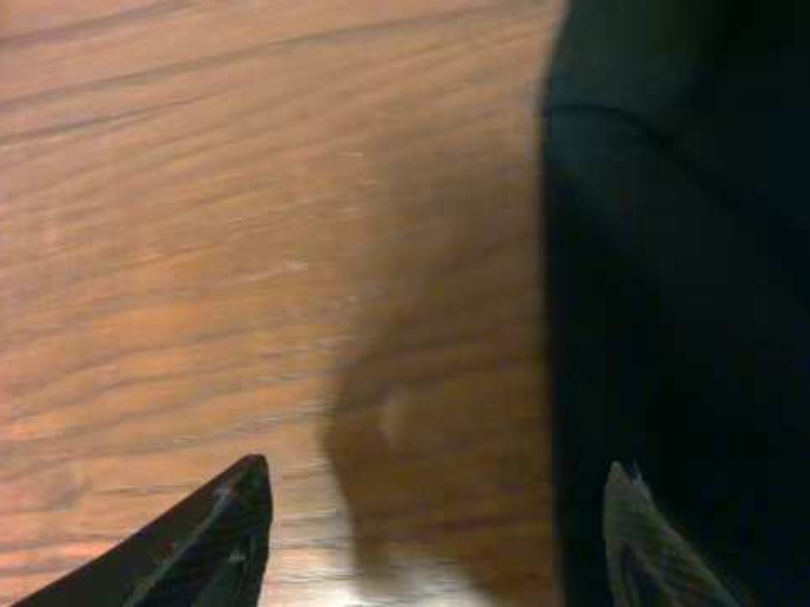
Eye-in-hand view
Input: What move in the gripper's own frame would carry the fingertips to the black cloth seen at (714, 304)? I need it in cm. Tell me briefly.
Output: Shift 5.1 cm right, 2.8 cm up and 2.0 cm forward.
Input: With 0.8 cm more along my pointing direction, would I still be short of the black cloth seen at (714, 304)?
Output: yes
